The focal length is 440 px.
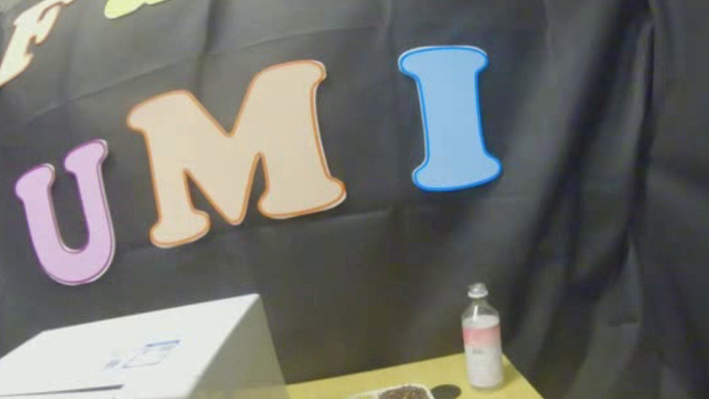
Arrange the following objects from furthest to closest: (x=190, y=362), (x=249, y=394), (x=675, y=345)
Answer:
(x=675, y=345) > (x=249, y=394) > (x=190, y=362)

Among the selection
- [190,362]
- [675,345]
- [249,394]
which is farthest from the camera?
[675,345]

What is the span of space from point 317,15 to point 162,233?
0.53 metres

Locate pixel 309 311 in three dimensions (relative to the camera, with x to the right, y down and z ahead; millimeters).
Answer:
(-88, 228, 755)

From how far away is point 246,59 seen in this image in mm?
738

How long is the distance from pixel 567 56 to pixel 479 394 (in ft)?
2.48

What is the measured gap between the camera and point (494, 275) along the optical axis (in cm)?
75.6

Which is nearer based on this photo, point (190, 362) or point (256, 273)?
point (190, 362)

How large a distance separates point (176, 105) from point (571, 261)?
33.44 inches

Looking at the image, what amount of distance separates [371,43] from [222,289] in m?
0.57

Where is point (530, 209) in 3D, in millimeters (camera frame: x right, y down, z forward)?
(327, 12, 754)

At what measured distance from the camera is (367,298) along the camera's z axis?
2.497 ft

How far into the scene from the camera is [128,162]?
0.74 meters

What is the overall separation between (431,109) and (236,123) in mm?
345

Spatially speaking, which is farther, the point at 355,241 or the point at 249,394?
the point at 355,241

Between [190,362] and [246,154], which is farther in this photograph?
[246,154]

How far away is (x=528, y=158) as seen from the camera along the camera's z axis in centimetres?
75.8

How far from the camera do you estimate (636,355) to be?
71.3cm

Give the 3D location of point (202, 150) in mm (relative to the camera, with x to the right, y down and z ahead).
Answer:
(-275, -112, 736)

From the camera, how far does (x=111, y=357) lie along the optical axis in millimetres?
403

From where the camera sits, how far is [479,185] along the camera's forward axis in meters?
0.77

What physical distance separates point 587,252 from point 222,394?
74.4 centimetres

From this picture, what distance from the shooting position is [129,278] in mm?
748
